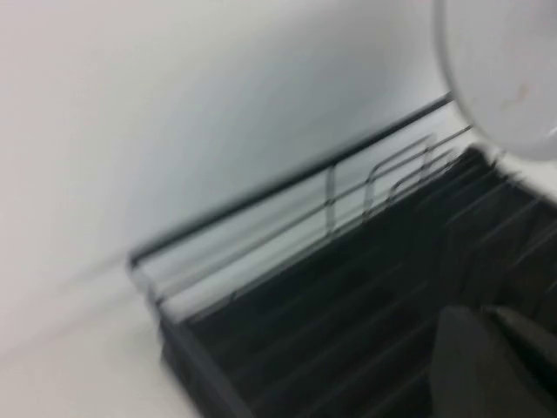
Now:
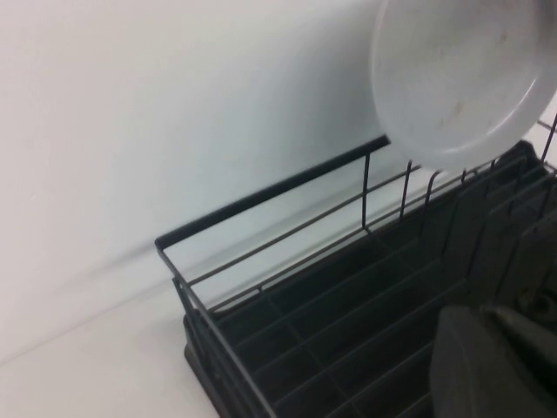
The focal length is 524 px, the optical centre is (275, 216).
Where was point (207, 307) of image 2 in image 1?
[182, 317]
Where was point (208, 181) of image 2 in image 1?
[182, 193]
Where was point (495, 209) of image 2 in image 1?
[452, 214]
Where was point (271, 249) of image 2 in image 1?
[243, 256]
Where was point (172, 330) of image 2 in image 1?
[149, 338]
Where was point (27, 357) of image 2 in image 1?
[6, 369]
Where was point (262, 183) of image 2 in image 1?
[234, 193]
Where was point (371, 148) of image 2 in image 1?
[337, 160]
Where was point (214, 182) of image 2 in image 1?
[188, 194]
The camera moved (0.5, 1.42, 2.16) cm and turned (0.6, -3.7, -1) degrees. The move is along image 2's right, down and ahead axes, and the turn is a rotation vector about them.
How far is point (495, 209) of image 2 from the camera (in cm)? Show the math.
Same point in image 1: (452, 214)
Lens distortion: small
With the camera's turn undone = (452, 214) rotated by (-0.6, 3.7, 1) degrees = (491, 223)
Shift in y = 223 - 209 = 14 px
Pixels from centre = 223 - 216 = 7 px
Depth = (focal length · move down - pixels from centre · move ahead) / shift = (524 · 1.42 - 7 · 2.16) / 14 = (744.08 - 15.12) / 14 = 728.96 / 14 = 52.1 cm
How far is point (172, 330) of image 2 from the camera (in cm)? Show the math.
Same point in image 1: (149, 338)
Lens distortion: small
With the camera's turn undone = (149, 338) rotated by (-0.6, 3.7, 1) degrees = (182, 340)
Shift in x = 182 - 172 = 10 px
Pixels from centre = 182 - 275 = -93 px
Depth = (focal length · move right - pixels from centre · move ahead) / shift = (524 · 0.5 - (-93) · 2.16) / 10 = (262 - (-200.88)) / 10 = 462.88 / 10 = 46.3 cm
